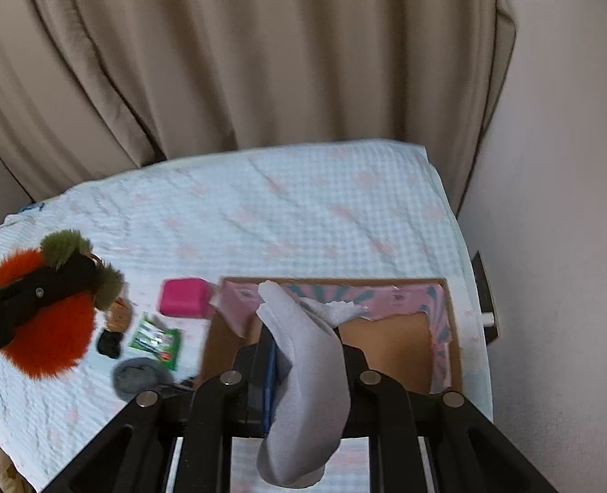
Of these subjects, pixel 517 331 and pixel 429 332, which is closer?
pixel 429 332

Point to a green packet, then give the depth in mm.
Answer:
(156, 341), 396 mm

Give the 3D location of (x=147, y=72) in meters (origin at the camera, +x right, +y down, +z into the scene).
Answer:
(-0.396, -0.449, 0.519)

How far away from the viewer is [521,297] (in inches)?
16.65

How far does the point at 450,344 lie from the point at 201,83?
0.789 meters

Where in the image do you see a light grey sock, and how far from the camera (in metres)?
(306, 379), 0.074 metres

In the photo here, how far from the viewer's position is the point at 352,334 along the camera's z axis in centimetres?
38.6

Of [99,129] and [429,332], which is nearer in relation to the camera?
[429,332]

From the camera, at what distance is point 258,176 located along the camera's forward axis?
0.591m

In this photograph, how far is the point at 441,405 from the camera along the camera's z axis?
0.210 ft

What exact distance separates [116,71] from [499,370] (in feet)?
4.122

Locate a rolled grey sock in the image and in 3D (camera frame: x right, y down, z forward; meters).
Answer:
(135, 375), at (-0.256, 0.198, 0.333)

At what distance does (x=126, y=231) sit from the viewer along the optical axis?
0.599 meters

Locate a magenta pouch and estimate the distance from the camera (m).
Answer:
[185,297], 0.424 m

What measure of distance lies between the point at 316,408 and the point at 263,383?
2.0cm

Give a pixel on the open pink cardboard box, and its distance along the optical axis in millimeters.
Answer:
[440,303], 326 millimeters

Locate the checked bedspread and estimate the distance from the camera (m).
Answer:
[297,218], 0.535 m

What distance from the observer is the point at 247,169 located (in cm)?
60.3

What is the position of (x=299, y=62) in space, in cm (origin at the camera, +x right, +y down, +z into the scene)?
(-0.5, -42.5, 53.6)

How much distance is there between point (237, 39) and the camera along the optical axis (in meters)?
0.498

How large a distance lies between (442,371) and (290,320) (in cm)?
29.0

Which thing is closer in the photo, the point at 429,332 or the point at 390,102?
the point at 429,332

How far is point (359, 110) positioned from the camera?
63.8 cm
